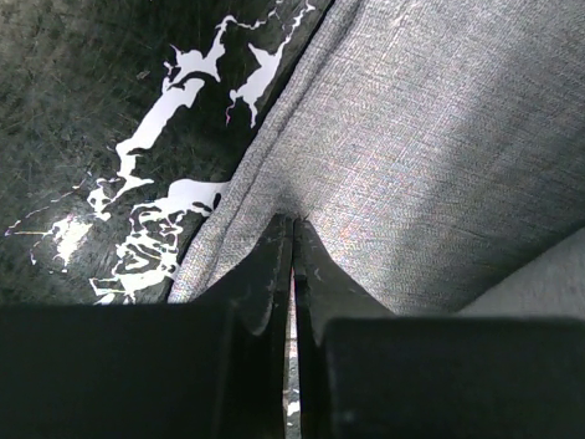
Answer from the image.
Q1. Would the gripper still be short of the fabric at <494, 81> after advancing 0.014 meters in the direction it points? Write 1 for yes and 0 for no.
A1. 1

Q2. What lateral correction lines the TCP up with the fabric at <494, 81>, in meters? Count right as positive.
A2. 0.057

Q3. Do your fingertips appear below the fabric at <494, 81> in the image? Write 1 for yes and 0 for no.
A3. 1

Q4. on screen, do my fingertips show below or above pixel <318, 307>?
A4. above

